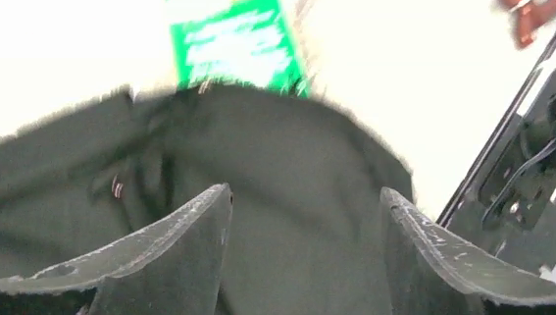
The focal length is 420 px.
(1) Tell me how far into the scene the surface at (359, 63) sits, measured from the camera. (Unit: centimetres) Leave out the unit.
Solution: 47.8
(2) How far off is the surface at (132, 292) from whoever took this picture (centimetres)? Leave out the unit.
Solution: 7.7
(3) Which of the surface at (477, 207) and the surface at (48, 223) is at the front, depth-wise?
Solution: surface at (48, 223)
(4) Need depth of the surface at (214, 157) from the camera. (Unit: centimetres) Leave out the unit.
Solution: 38.9
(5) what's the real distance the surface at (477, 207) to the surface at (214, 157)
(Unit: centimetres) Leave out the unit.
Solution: 28.4
